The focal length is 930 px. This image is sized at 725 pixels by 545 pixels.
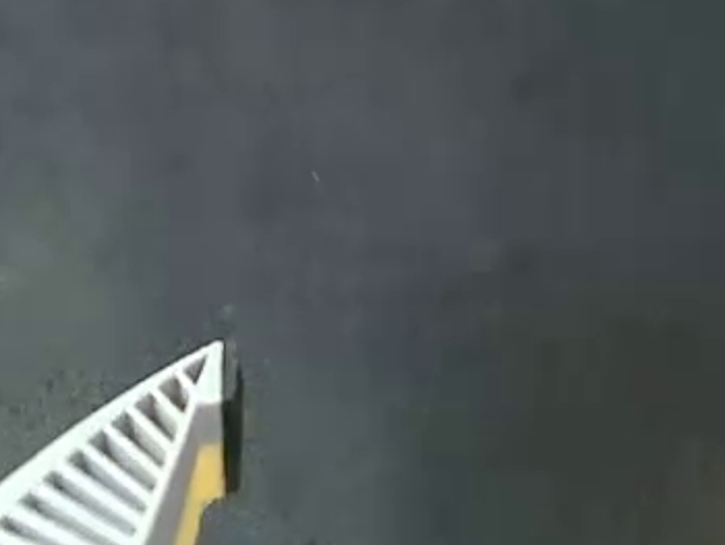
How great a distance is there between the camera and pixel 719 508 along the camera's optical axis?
0.155 meters

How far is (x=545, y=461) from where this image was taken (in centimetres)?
16.3

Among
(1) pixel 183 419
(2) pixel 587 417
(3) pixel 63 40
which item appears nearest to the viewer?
(1) pixel 183 419

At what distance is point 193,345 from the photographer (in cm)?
18.1

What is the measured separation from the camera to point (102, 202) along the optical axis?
0.194m

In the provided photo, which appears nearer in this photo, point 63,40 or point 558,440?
point 558,440

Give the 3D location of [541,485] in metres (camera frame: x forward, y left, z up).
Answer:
(0.162, -0.030, -0.036)

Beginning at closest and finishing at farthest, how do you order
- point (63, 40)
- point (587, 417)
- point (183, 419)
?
point (183, 419) → point (587, 417) → point (63, 40)

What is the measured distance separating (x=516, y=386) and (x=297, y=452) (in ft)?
0.136

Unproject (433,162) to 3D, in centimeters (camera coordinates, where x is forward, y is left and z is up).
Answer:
(17.9, -1.4, 2.1)

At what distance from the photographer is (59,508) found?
9.9cm

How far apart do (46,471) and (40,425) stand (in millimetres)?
86

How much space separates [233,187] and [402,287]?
0.041 meters

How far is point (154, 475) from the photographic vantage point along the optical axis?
4.16 inches

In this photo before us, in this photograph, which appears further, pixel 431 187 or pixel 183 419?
pixel 431 187

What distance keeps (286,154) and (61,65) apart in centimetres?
5.9

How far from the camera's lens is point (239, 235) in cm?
18.5

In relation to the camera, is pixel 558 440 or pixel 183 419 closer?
pixel 183 419

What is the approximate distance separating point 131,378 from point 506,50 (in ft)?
0.318

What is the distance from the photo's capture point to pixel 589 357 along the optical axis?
0.540 ft

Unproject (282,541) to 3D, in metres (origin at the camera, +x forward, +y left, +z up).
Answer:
(0.169, 0.014, -0.048)

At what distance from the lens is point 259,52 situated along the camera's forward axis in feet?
0.632

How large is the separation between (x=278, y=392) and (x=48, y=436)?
0.159 feet
